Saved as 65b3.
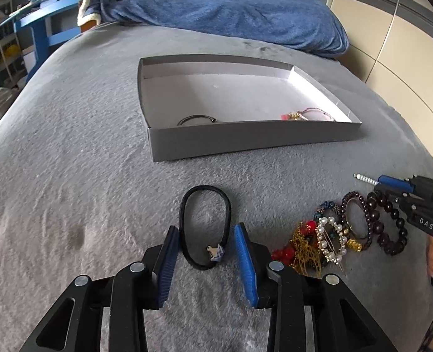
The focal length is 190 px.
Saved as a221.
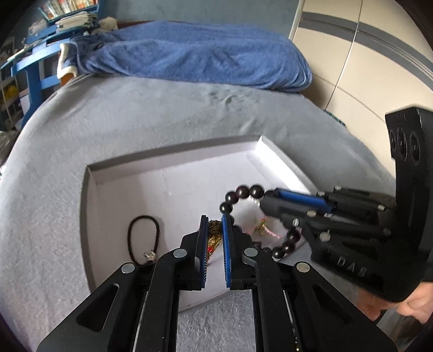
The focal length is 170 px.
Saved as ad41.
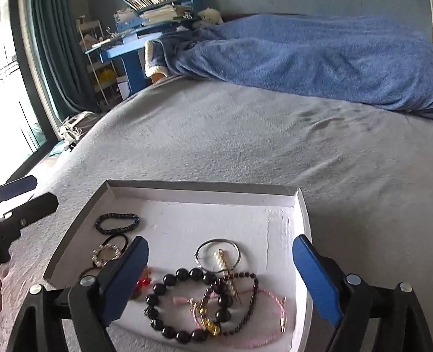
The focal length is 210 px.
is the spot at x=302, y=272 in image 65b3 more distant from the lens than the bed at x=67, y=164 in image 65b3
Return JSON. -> {"value": false}
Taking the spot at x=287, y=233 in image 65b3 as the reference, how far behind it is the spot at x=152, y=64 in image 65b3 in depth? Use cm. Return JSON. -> {"value_cm": 10.5}
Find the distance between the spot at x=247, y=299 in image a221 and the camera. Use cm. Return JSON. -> {"value_cm": 13.7}
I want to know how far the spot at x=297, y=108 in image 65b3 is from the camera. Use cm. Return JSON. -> {"value_cm": 26.6}
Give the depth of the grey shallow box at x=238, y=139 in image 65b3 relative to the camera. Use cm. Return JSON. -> {"value_cm": 16.5}
